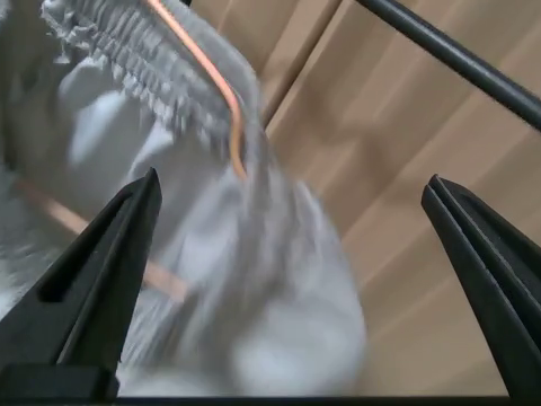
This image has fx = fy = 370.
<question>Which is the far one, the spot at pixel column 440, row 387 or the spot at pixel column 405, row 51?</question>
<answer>the spot at pixel column 440, row 387</answer>
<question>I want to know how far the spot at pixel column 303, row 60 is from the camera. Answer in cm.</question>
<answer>67.3 cm</answer>
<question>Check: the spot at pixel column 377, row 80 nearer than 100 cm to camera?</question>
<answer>yes</answer>
